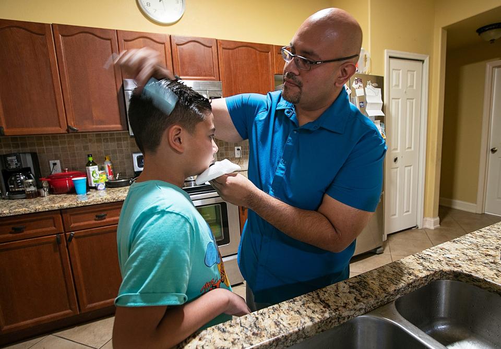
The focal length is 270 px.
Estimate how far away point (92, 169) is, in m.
2.33
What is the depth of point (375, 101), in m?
2.78
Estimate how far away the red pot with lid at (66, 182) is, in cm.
219.3
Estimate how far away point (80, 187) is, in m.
2.15
